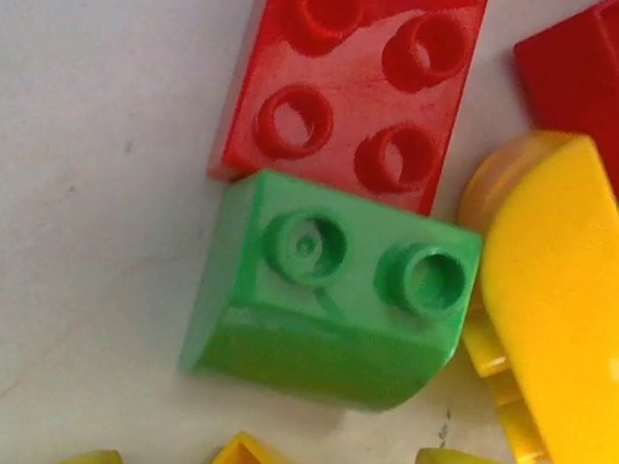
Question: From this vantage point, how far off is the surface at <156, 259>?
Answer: 9.3 cm or so.

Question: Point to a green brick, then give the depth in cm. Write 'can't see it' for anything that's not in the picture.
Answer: <334, 293>, 7.0 cm

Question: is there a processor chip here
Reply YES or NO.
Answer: NO

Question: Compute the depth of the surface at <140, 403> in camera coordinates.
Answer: The surface at <140, 403> sits about 9.2 cm away.

